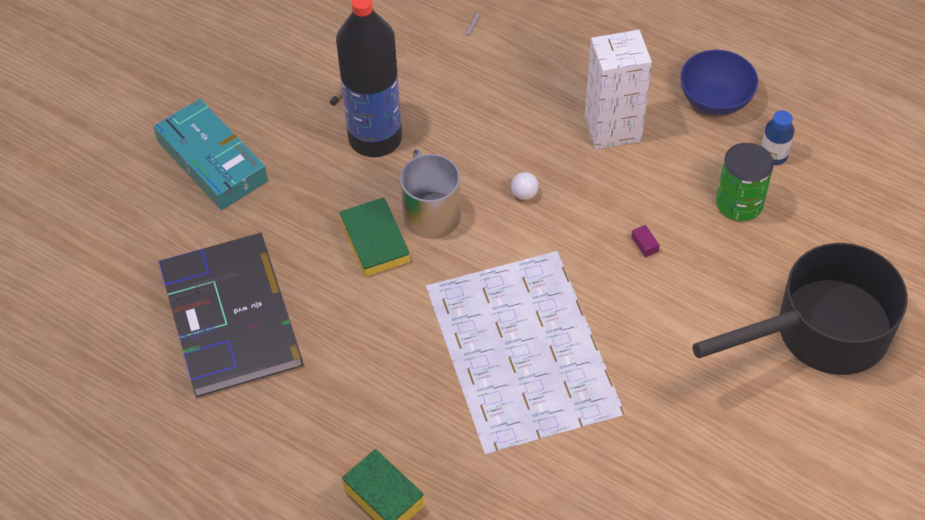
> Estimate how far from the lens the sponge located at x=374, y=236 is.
2.33 m.
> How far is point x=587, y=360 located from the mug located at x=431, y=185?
0.38 m.
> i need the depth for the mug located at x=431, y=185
2.39 m.
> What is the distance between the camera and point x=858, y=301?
2.28 m.
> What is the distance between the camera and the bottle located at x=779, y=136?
2.37 m.
